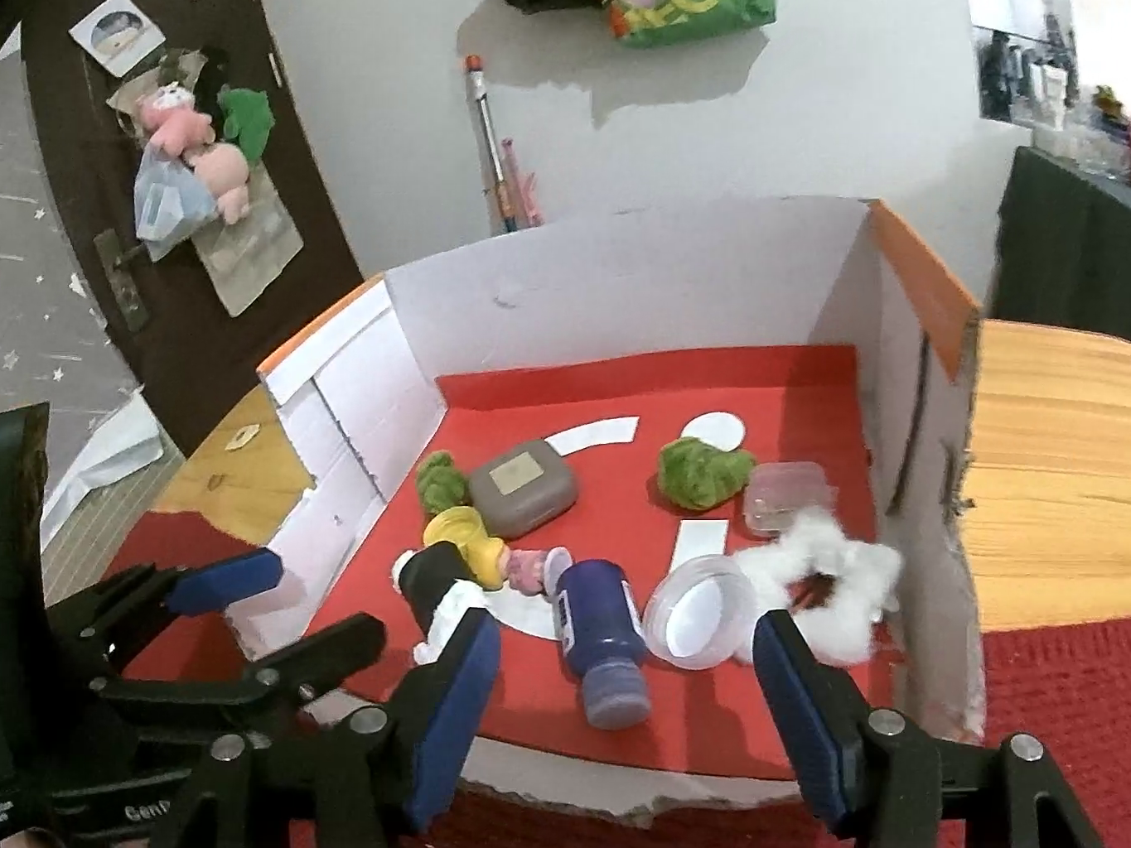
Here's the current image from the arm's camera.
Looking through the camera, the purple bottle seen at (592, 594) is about 170 mm away.
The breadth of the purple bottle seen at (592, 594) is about 26 mm.
